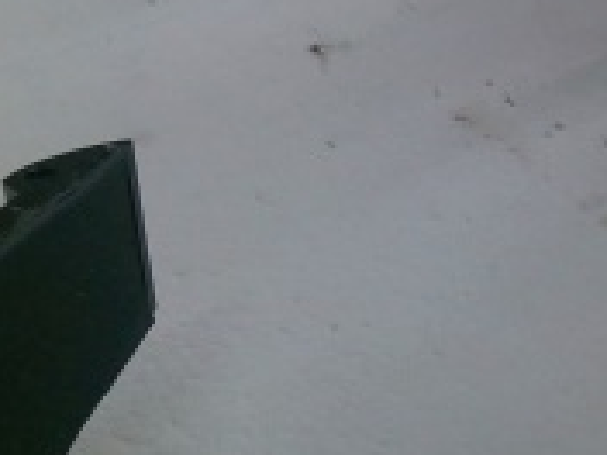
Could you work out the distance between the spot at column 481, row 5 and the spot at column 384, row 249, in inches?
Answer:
4.7 in
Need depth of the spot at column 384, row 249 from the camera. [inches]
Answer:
6.6 in
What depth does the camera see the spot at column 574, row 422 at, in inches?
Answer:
5.4 in
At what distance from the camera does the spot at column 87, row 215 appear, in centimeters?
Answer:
8.5 cm
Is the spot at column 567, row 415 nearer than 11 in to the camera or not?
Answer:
yes
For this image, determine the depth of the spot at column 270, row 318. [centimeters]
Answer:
15.6 cm
